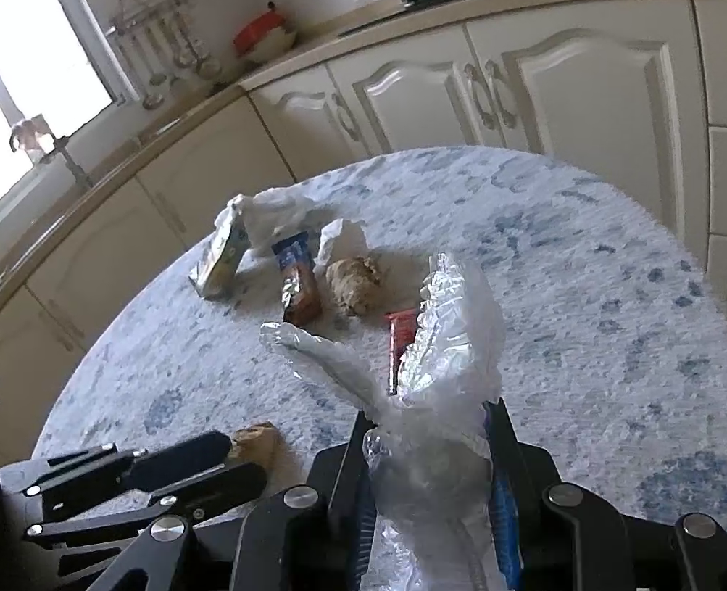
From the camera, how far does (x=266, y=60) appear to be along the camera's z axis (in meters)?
1.617

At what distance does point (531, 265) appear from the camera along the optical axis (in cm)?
22.1

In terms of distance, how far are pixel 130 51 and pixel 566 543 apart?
1.913 meters

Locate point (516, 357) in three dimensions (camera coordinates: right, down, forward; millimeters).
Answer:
(66, 27, 185)

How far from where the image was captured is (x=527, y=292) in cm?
20.8

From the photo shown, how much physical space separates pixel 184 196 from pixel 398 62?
703 millimetres

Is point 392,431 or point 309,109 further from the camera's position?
point 309,109

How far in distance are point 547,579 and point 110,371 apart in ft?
1.344

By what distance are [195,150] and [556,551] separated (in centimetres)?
130.4

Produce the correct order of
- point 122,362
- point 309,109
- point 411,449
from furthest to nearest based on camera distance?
point 309,109
point 122,362
point 411,449

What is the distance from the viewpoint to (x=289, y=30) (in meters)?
1.682

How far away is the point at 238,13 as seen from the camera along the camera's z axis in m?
1.618

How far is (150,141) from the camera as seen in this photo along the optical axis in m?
1.172

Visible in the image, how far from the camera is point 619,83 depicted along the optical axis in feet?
1.851

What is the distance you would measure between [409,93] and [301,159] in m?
0.521

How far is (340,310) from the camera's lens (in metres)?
0.270

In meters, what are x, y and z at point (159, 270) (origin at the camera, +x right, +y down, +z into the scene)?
(-0.579, -0.070, 1.174)

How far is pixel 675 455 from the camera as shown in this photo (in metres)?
0.118

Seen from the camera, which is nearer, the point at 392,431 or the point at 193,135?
the point at 392,431

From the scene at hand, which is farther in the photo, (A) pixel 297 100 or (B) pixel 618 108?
(A) pixel 297 100

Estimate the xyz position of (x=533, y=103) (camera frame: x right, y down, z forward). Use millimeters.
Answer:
(293, -344, 701)

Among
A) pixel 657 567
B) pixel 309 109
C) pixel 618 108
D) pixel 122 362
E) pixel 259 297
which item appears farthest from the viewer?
pixel 309 109

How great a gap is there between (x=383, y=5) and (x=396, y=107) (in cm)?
69.5
